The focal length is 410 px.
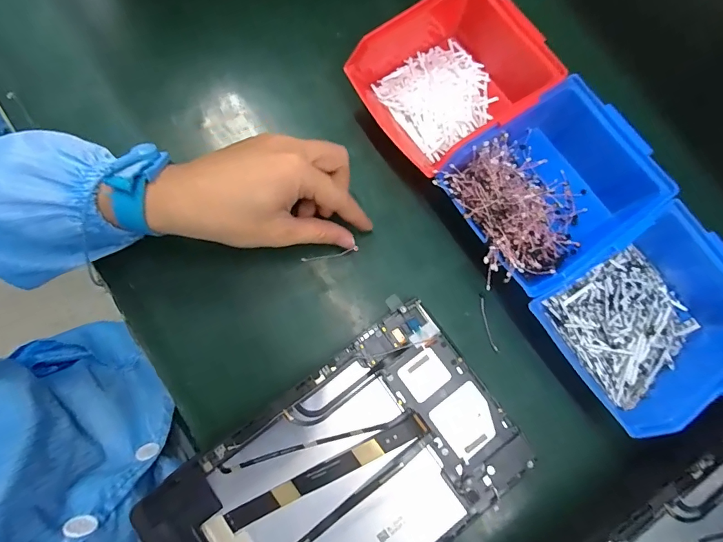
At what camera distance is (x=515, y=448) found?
0.30 m

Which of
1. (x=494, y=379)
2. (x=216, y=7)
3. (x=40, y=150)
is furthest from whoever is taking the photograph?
(x=216, y=7)

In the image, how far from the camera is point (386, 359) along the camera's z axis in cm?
30.4

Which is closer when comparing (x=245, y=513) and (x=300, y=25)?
(x=245, y=513)

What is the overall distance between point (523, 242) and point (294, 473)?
23.7 centimetres

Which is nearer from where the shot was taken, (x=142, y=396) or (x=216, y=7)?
(x=142, y=396)

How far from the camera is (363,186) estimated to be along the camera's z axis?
0.34m

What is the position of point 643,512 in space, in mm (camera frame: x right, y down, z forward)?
(192, 165, 278)

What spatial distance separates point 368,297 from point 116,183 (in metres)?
0.20

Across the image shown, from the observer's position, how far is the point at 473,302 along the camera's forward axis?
0.35 meters

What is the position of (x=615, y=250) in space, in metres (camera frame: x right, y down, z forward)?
(0.180, -0.015, 0.288)

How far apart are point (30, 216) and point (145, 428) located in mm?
232

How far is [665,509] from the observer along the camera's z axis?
0.28 m

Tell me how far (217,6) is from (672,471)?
67.1 cm

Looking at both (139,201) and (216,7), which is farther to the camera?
(216,7)

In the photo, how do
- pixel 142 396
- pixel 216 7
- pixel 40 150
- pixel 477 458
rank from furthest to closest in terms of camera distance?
1. pixel 216 7
2. pixel 142 396
3. pixel 477 458
4. pixel 40 150

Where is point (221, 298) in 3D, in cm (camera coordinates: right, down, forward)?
(-11.2, 2.2, 32.6)

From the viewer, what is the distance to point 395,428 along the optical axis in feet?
0.96

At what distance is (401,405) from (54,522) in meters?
0.24

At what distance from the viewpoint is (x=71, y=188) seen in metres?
0.25

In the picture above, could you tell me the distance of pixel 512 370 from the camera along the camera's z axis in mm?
332

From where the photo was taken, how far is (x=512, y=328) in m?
0.34

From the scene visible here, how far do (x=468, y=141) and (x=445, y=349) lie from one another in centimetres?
15.7
